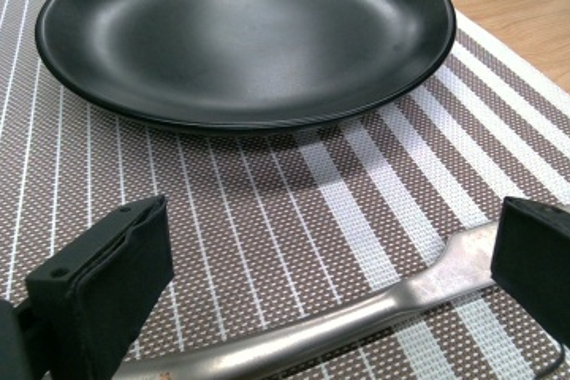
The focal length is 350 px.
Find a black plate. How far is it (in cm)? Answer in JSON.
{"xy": [206, 67], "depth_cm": 17.8}
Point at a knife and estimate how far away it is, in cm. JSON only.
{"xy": [252, 357], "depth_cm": 9.8}
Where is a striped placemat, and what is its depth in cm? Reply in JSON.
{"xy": [315, 212], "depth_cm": 13.4}
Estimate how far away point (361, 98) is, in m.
0.15
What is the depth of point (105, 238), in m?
0.07
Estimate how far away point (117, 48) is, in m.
0.18
